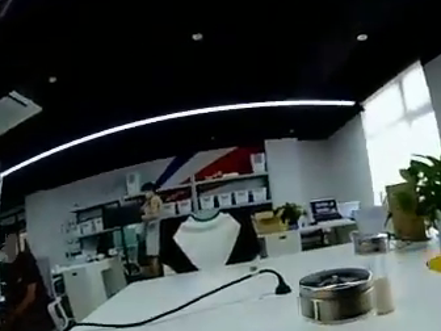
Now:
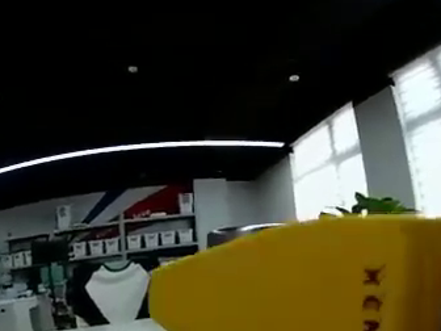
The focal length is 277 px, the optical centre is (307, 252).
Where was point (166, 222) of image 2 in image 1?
[239, 182]
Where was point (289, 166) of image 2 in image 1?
[361, 124]
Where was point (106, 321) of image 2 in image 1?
[195, 268]
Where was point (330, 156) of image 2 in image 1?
[401, 114]
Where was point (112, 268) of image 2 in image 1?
[200, 218]
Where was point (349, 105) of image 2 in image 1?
[418, 64]
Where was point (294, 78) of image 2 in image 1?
[362, 37]
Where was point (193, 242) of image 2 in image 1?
[267, 200]
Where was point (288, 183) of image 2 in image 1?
[360, 141]
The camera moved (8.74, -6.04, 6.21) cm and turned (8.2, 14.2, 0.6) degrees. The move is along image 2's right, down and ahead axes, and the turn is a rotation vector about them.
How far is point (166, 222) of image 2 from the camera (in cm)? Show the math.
Same point in image 1: (239, 182)
Lens distortion: too large to triangulate
Estimated depth ≈ 468.3 cm
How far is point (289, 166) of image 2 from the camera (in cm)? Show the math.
Same point in image 1: (361, 124)
Lens distortion: too large to triangulate
Estimated depth ≈ 460.9 cm
